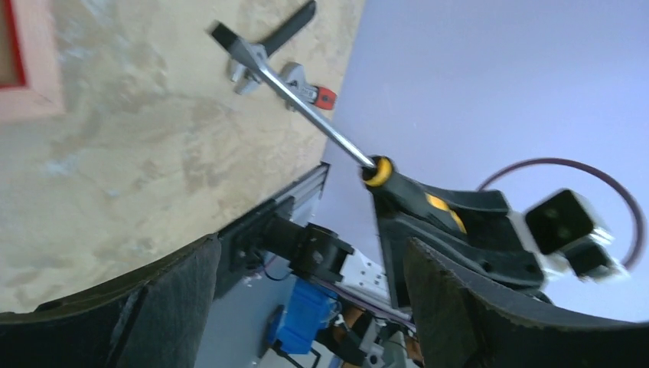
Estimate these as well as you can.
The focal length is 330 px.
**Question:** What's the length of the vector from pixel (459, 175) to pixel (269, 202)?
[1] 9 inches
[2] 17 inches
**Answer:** [2] 17 inches

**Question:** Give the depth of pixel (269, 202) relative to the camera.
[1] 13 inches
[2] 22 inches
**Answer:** [2] 22 inches

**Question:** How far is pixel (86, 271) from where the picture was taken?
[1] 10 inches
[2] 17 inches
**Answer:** [1] 10 inches

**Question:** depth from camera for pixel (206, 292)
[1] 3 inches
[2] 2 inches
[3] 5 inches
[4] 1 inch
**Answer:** [3] 5 inches

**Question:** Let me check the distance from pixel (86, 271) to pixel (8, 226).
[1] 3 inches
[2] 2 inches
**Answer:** [1] 3 inches

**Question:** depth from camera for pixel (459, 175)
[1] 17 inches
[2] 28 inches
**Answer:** [2] 28 inches

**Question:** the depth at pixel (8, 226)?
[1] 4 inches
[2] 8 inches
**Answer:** [2] 8 inches

